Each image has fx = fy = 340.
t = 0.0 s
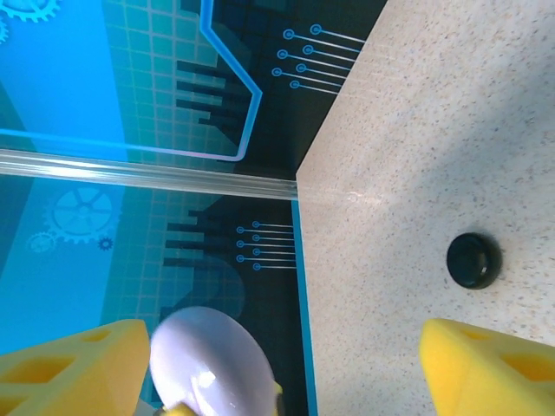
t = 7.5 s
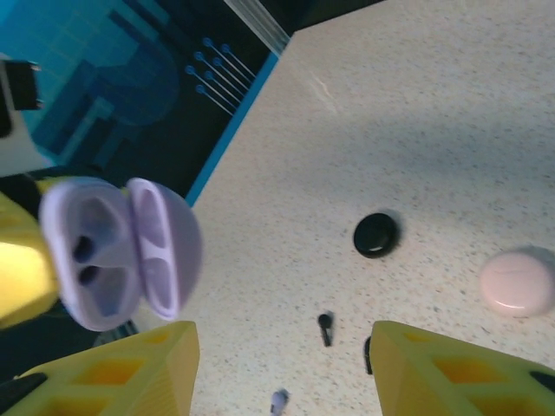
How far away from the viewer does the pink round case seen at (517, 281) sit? 241 millimetres
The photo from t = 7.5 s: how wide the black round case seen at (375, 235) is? 48 millimetres
